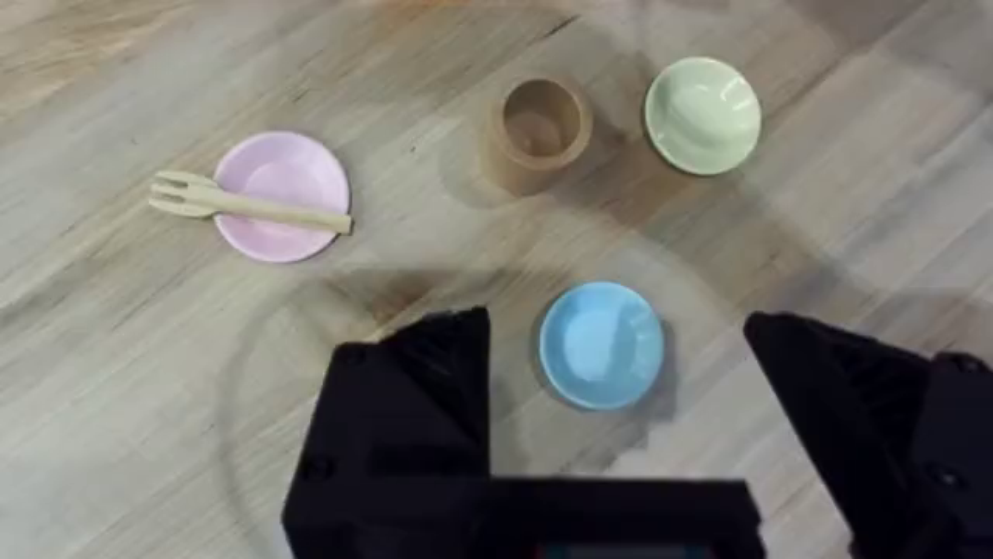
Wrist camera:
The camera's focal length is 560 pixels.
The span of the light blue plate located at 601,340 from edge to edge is 7.9 cm.
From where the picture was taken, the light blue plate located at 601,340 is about 35.8 cm away.
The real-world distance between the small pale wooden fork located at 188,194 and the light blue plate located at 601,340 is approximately 25.9 cm.
